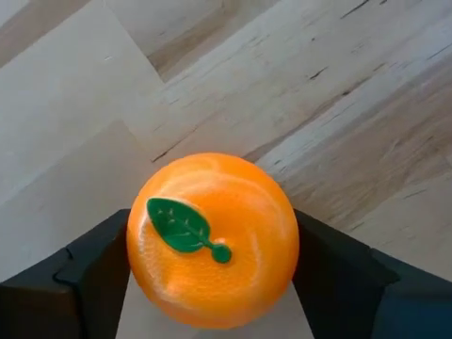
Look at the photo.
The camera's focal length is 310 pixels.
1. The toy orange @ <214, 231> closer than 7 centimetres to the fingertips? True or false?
true
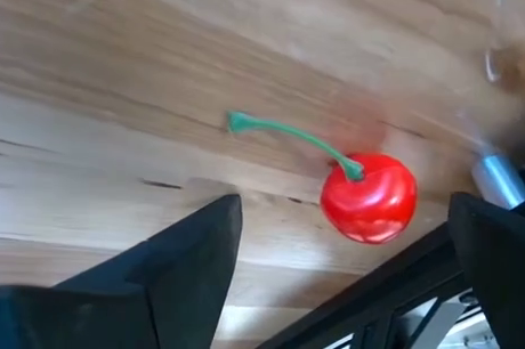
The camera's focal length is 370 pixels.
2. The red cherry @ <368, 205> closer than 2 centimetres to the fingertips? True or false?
true
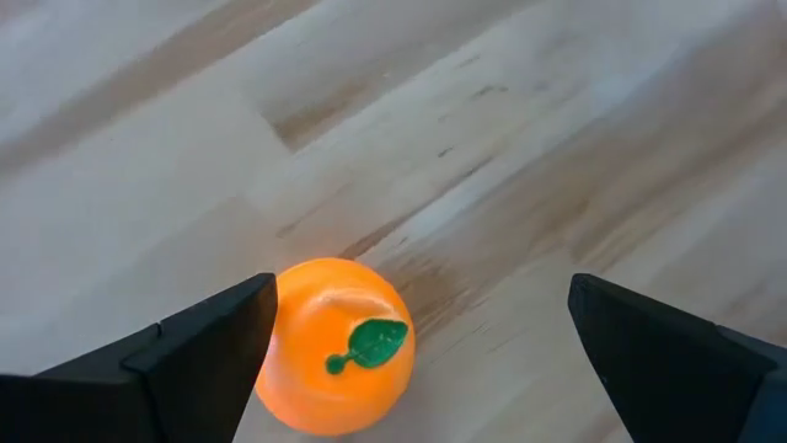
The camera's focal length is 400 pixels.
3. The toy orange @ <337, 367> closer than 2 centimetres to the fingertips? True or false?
false
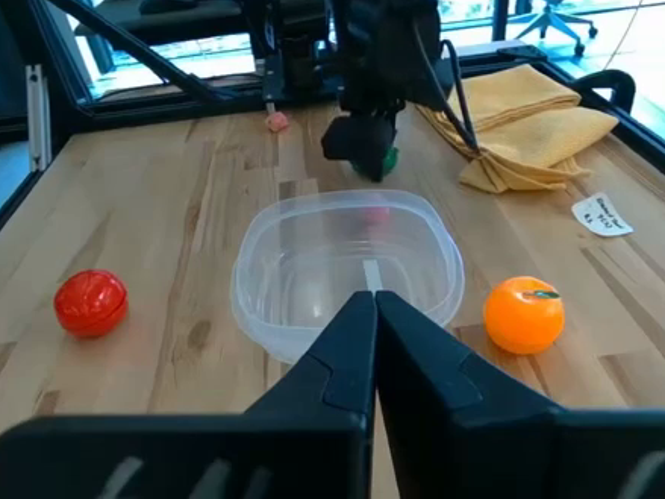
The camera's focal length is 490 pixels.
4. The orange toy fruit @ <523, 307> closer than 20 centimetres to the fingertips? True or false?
false
